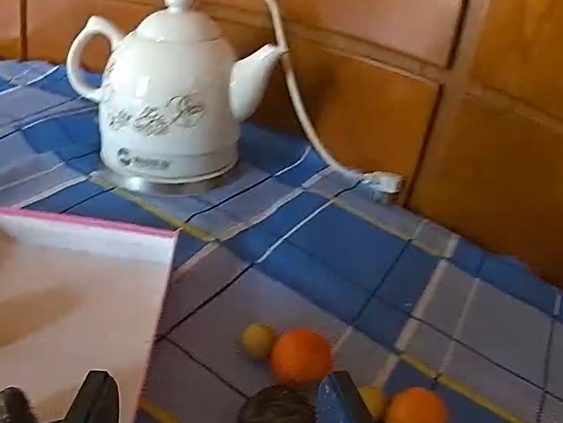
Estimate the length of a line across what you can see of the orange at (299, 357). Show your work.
Actual span ≈ 3.9 cm
Endpoints: (270, 357), (332, 357)
Apparent span = 332 − 270 = 62 px
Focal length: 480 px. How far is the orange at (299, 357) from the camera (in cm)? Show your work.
Distance = focal length × actual span ÷ apparent span = 480 × 3.9 ÷ 62 = 30.2 cm
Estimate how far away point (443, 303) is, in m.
0.385
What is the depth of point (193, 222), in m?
0.427
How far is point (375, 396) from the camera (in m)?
0.273
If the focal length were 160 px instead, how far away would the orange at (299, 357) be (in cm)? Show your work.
Distance = focal length × actual span ÷ apparent span = 160 × 3.9 ÷ 62 = 10.1 cm
